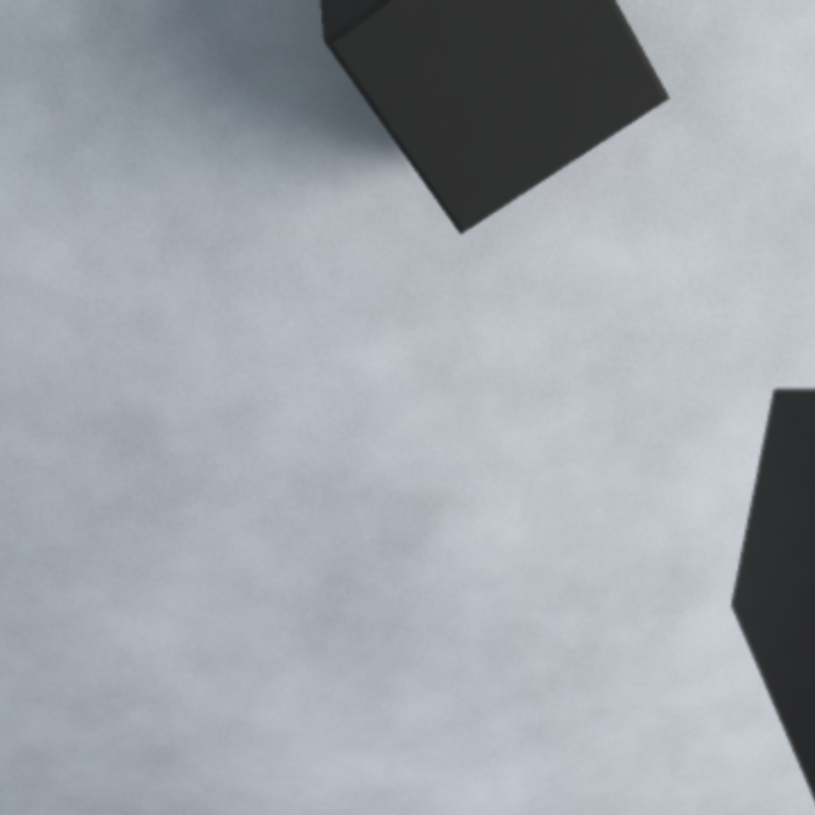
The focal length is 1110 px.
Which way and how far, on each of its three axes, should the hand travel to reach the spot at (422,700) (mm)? 30 mm right, 220 mm down, 194 mm forward
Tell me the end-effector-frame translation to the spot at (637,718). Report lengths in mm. 104 mm right, 232 mm down, 197 mm forward
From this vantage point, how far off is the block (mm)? 213 mm
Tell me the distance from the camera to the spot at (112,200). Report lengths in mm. 273 mm
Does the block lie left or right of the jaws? right
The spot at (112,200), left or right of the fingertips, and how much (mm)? 53 mm left
